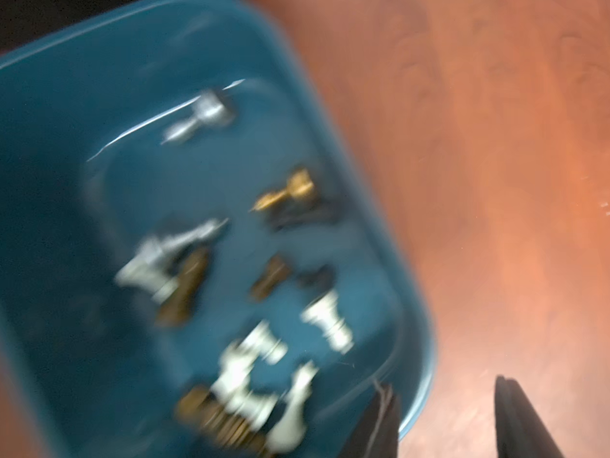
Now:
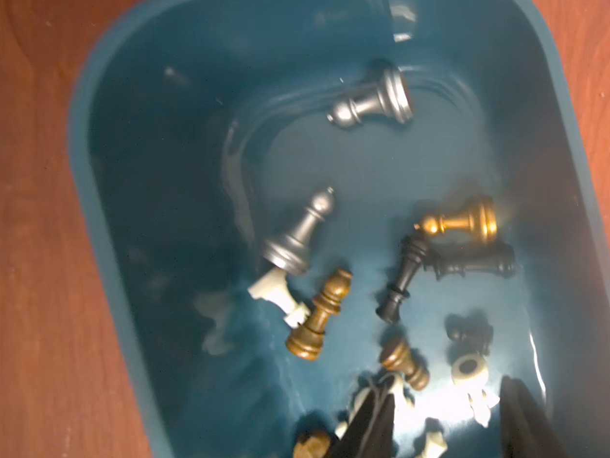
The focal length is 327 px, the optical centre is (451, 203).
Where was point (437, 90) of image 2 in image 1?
[253, 95]
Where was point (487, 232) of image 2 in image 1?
[304, 189]
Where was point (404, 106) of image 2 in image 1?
[219, 113]
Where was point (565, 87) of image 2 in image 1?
[290, 57]
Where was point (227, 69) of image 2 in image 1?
[65, 116]
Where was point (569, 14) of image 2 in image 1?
[355, 18]
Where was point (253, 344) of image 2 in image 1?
[128, 325]
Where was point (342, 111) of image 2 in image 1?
[175, 129]
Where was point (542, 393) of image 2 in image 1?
[391, 310]
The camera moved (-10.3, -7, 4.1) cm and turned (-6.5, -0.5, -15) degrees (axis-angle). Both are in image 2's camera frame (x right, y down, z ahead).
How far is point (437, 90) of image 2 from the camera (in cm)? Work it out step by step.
In image 1: (253, 95)
Lens distortion: small, but non-square pixels can throw off triangulation
Estimated depth ≈ 17.8 cm
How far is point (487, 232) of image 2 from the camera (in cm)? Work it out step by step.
In image 1: (304, 189)
Lens distortion: small
Without the rotation = (304, 189) rotated by (6.5, 0.5, 15) degrees = (318, 114)
Shift in x = 318 - 487 = -169 px
Pixels from centre = 318 - 451 = -133 px
Depth = (focal length * move right - pixels from centre * move ahead) / shift = (327 * (-10.3) - (-133) * 4.1) / (-169) = (-3368.1 - (-545.3)) / (-169) = -2822.8 / (-169) = 16.7 cm
